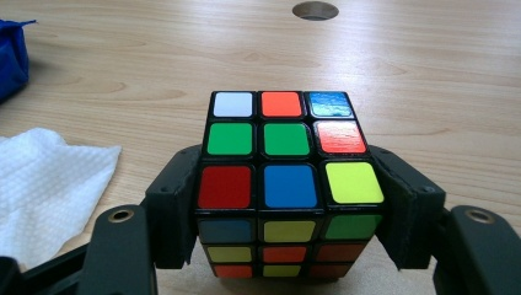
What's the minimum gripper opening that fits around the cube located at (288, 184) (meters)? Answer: 0.050 m
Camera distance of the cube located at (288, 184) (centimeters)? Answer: 7.2 cm
